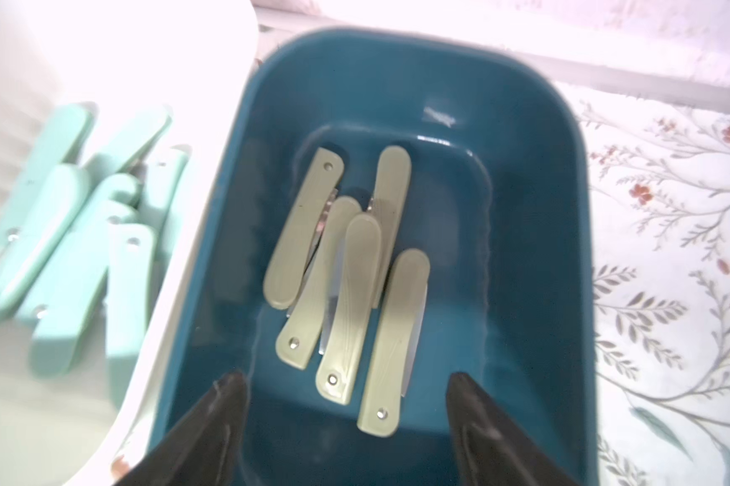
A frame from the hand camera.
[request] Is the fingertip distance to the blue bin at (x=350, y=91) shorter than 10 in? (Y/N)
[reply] Y
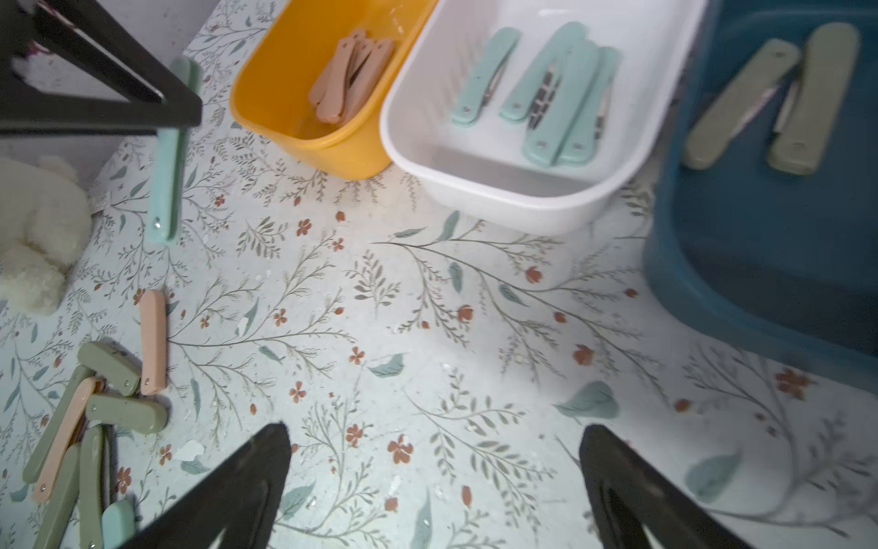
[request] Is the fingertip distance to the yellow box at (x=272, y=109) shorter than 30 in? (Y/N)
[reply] Y
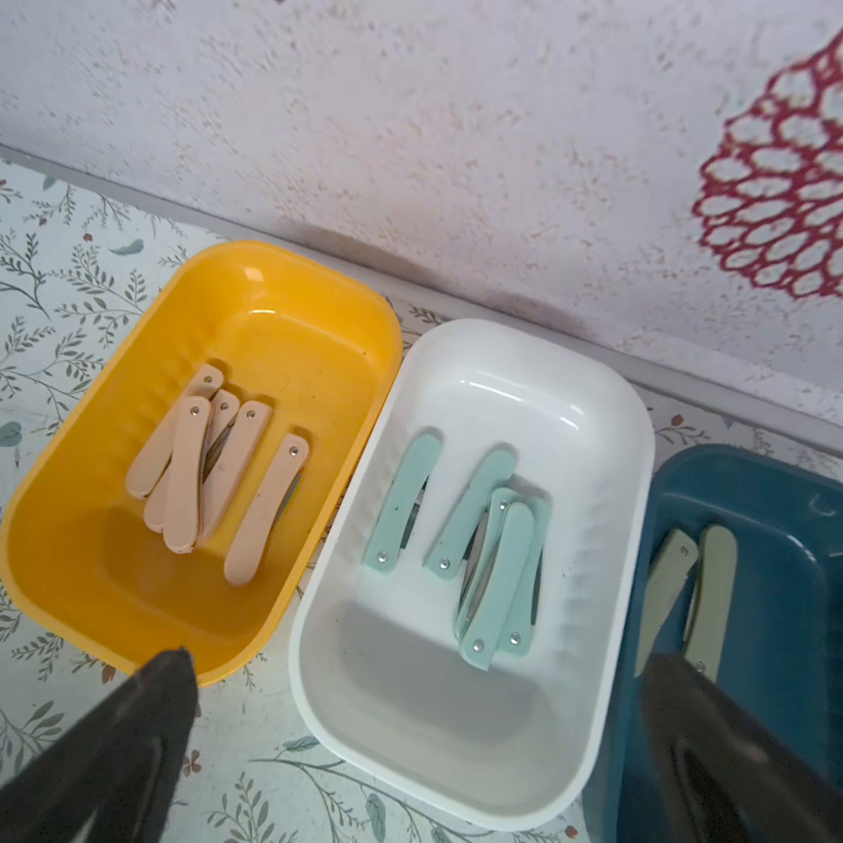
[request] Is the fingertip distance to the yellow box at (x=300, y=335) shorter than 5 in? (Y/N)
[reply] N
